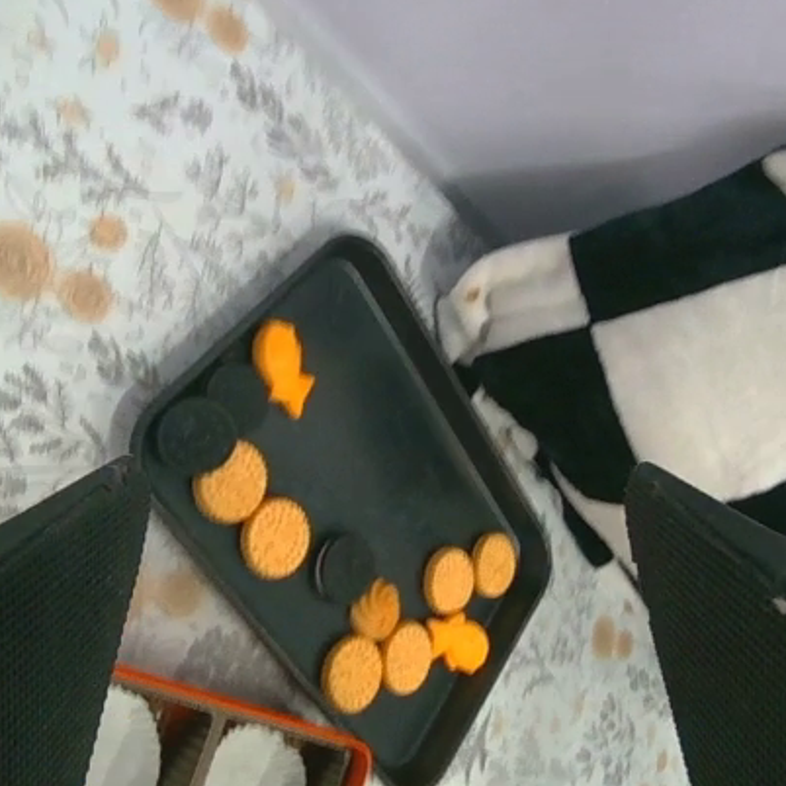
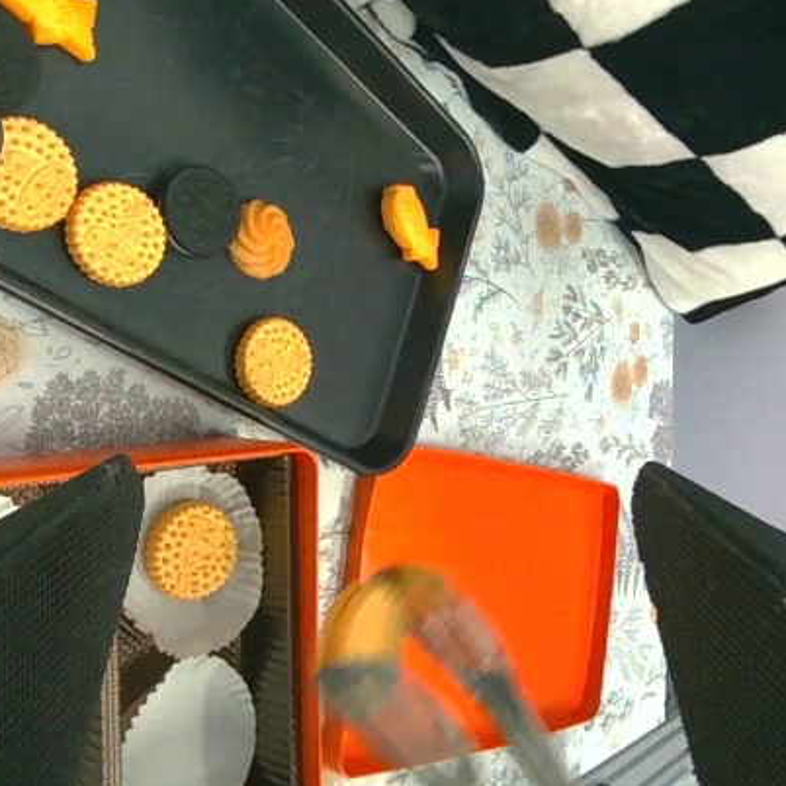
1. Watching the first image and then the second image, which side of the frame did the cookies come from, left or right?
right
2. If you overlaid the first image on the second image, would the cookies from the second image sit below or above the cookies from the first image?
above
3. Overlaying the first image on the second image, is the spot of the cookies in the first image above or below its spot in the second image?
below
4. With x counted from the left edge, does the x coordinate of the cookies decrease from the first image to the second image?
yes
